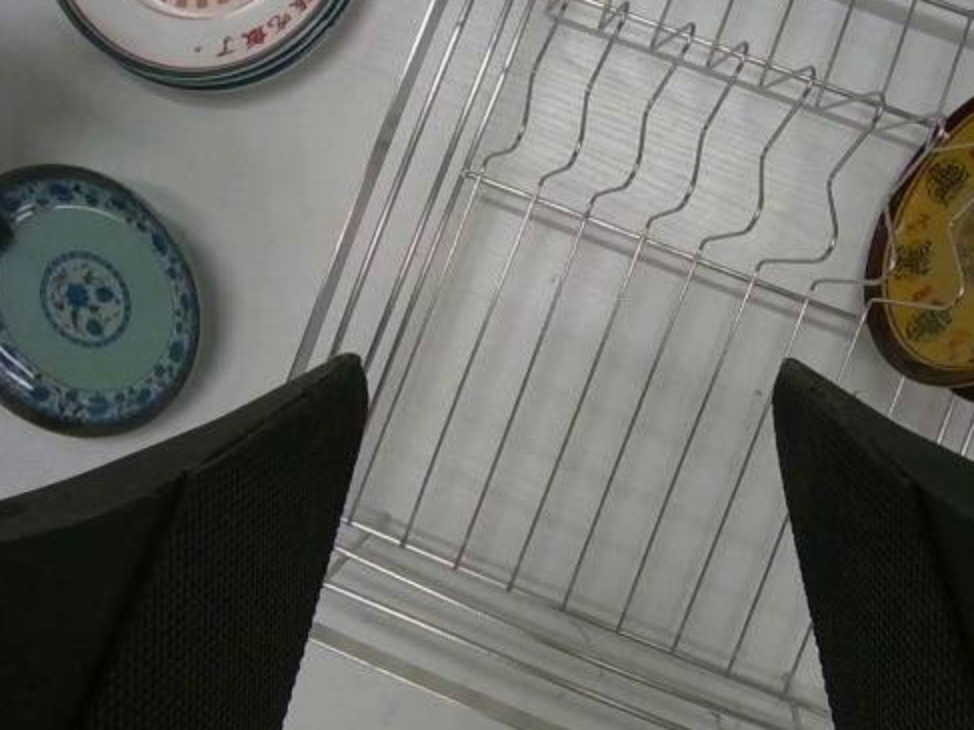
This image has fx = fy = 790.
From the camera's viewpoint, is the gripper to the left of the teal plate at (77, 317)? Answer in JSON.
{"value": false}
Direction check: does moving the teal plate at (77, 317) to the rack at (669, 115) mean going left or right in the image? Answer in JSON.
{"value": "right"}
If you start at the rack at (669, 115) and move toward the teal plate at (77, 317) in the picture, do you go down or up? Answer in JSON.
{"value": "down"}
